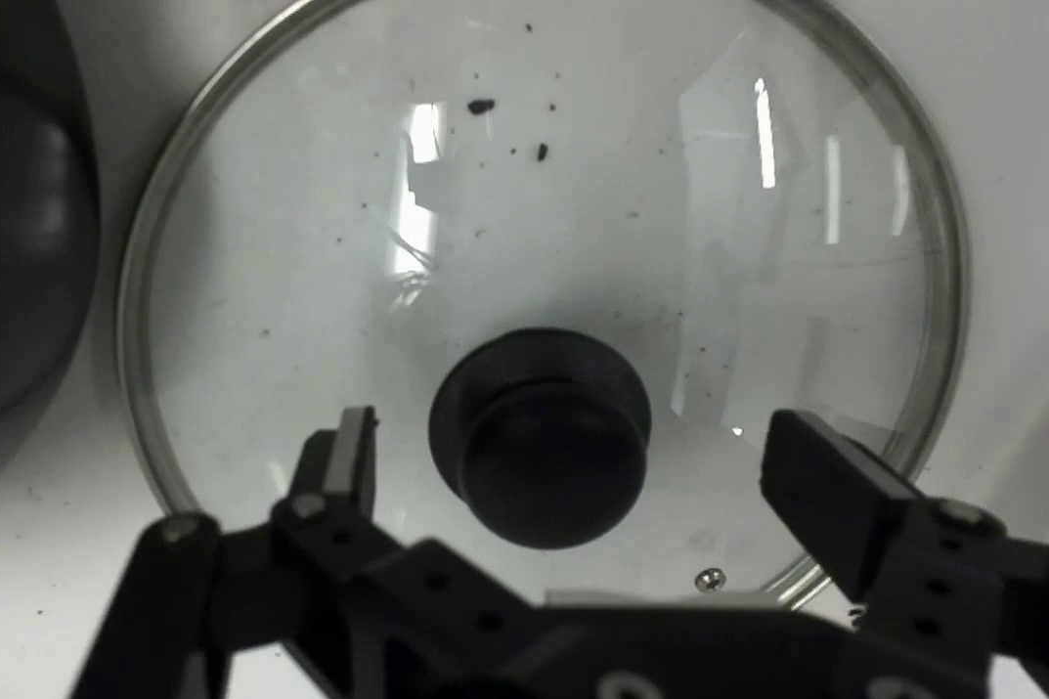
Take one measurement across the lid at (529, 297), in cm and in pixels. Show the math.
Physical span ≈ 25.0 cm
Edge pixels: (119, 293), (963, 303)
Apparent span = sqrt((963 - 119)^2 + (303 - 293)^2) = 844 px
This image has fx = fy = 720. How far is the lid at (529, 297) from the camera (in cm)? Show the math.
Distance from the camera = focal length * physical span / apparent span = 720 * 25.0 / 844 = 21.3 cm
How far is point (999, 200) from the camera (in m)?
0.198
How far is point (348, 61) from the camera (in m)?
0.191
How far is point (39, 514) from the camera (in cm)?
25.0
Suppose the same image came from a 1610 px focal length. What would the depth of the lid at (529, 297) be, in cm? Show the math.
Distance from the camera = focal length * physical span / apparent span = 1610 * 25.0 / 844 = 47.7 cm
